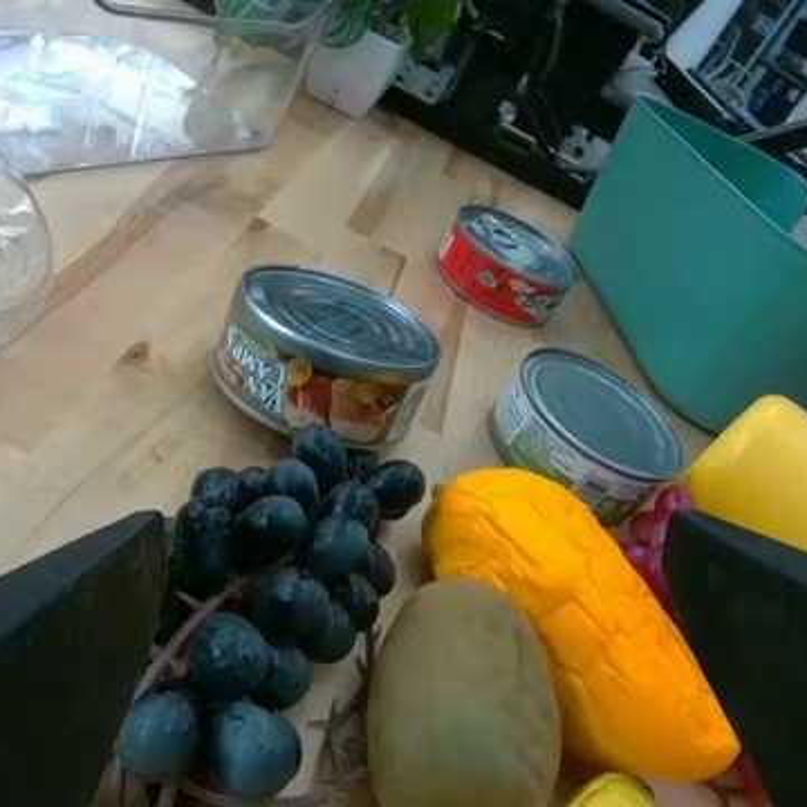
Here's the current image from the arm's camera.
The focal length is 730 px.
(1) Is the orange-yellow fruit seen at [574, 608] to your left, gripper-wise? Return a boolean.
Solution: False
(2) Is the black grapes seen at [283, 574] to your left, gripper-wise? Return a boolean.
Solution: True
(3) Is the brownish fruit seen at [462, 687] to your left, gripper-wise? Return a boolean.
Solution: False
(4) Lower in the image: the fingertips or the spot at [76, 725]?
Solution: The spot at [76, 725]
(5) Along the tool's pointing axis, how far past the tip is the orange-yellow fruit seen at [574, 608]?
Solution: 0.082 m
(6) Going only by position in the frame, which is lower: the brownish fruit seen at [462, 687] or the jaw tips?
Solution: The brownish fruit seen at [462, 687]
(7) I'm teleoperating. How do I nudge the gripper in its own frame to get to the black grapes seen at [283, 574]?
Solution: Left: 0.029 m / down: 0.046 m / forward: 0.062 m
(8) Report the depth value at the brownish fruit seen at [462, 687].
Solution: 0.176 m
